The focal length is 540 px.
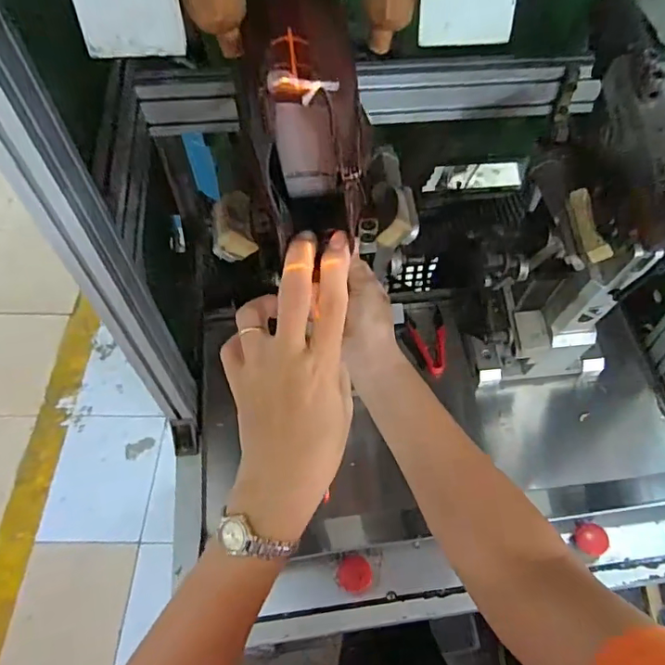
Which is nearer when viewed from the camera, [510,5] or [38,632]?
[510,5]

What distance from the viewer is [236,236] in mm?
471

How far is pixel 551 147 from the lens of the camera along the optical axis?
27.28 inches

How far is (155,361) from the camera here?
593 millimetres

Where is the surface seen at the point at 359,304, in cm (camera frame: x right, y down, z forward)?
(2.6, -2.2, 49.2)

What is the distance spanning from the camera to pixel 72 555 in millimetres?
1503

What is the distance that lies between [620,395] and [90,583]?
145.8cm

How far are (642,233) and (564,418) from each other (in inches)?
14.12

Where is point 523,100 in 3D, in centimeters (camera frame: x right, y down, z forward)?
(24.2, -28.4, 69.4)

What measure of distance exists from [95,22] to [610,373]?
70.3cm

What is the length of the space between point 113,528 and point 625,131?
61.63 inches

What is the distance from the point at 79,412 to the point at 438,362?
138.1 centimetres

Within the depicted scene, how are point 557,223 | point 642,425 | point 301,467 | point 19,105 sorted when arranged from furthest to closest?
point 642,425
point 557,223
point 19,105
point 301,467

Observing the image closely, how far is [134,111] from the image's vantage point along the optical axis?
2.093ft

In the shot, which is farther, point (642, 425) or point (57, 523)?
point (57, 523)

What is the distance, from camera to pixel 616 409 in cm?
71.4

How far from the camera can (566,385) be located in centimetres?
74.3

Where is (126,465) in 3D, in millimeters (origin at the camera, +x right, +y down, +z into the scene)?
(-620, 414, 1651)

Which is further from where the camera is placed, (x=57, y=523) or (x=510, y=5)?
(x=57, y=523)

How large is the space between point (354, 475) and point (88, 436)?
1.09 metres

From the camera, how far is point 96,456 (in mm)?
1675

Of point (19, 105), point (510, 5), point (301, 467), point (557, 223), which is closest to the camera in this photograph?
point (510, 5)

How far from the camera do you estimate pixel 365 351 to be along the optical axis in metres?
0.49
